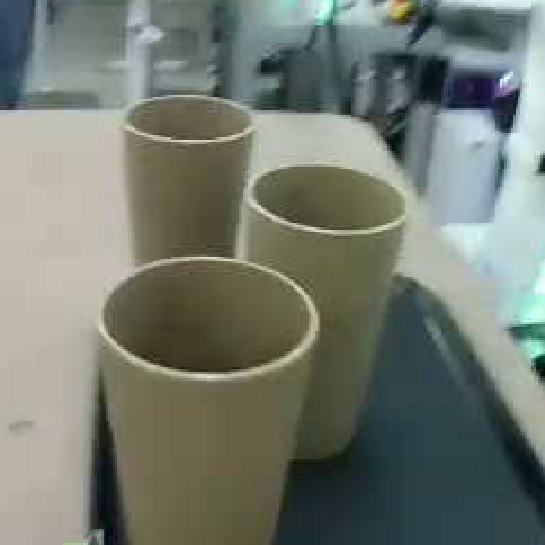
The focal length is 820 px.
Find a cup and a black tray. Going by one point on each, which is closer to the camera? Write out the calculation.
Cup: at (208, 338), depth ≈ 35.8 cm
Black tray: at (413, 534), depth ≈ 42.9 cm
Compare the depths: 35.8 < 42.9
Closer to the camera: cup
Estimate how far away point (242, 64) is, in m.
2.395
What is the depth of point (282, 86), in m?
2.465
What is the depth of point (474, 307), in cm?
65.4
